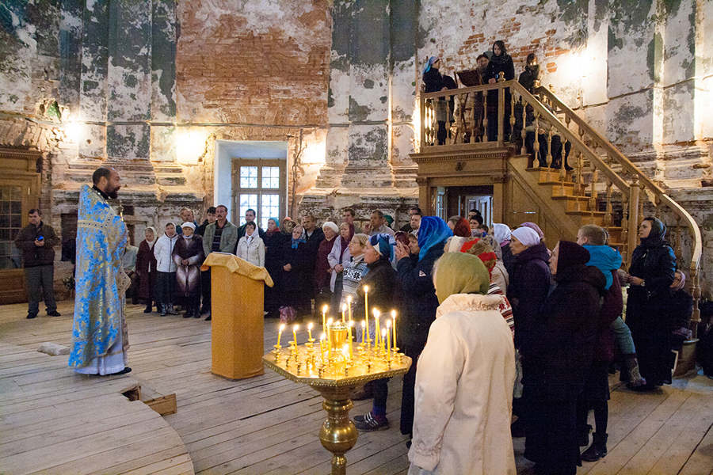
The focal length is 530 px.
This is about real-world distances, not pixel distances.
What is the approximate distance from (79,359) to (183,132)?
6.93 meters

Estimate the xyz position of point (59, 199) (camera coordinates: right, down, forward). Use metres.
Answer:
(-5.46, -0.70, 9.74)

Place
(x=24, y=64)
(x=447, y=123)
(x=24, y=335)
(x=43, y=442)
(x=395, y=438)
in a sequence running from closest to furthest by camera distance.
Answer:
(x=43, y=442) → (x=395, y=438) → (x=24, y=335) → (x=447, y=123) → (x=24, y=64)

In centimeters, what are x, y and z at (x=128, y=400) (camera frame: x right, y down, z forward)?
(-173, 124, 404)

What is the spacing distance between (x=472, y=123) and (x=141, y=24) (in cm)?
682

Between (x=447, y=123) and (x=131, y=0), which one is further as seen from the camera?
(x=131, y=0)

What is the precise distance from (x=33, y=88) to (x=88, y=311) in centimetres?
712

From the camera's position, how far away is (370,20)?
10273mm

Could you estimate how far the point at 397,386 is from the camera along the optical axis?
5.21 meters

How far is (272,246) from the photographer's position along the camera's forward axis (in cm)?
807

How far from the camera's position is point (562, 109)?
820 cm

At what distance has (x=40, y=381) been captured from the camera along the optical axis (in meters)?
4.35

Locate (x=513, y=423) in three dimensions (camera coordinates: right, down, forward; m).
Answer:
(1.19, 1.42, 4.04)

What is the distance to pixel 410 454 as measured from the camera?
2.28 meters

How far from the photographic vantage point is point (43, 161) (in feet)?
32.3

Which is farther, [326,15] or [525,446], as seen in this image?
[326,15]

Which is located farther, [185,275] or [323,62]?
[323,62]

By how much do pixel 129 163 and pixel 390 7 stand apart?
5872 millimetres

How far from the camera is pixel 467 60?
10125 mm

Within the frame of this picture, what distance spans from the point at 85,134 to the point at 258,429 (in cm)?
824

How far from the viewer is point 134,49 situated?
10.2 m

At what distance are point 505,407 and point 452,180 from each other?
588 cm

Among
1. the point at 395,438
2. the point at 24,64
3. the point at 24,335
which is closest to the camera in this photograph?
the point at 395,438
